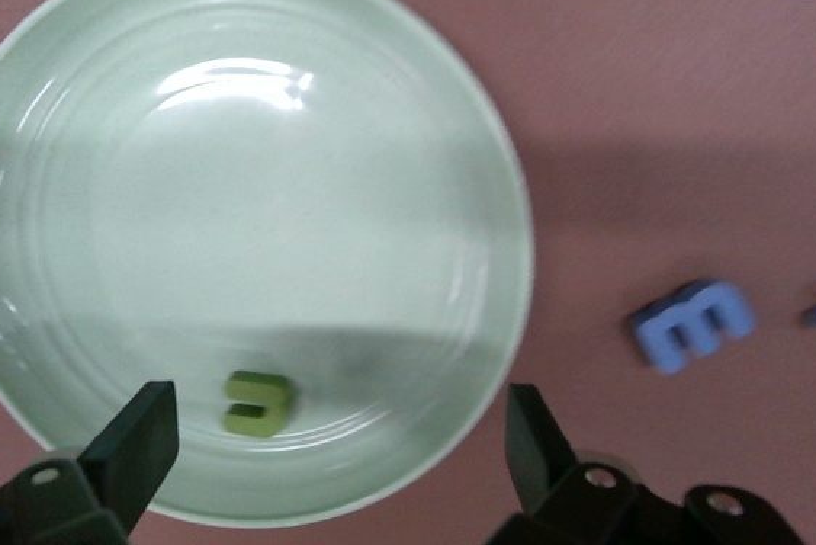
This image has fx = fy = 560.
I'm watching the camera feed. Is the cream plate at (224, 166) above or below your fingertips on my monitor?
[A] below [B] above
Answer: [B] above
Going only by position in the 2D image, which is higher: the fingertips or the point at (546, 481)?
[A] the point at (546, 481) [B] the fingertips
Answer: [B] the fingertips
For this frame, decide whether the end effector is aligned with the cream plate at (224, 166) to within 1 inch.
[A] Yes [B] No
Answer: [B] No
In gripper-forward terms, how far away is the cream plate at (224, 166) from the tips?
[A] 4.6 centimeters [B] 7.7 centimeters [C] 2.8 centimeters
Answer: [A] 4.6 centimeters
